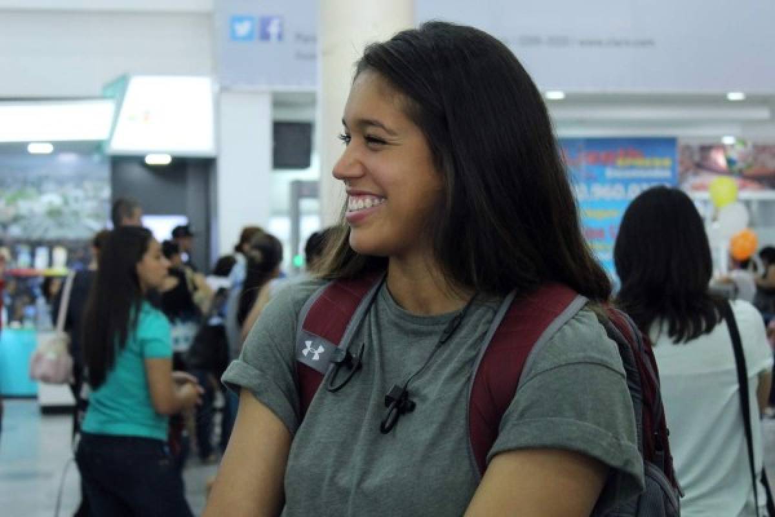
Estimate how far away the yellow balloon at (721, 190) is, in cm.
1271.1
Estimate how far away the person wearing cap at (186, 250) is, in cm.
1033.6
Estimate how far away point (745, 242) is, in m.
11.95
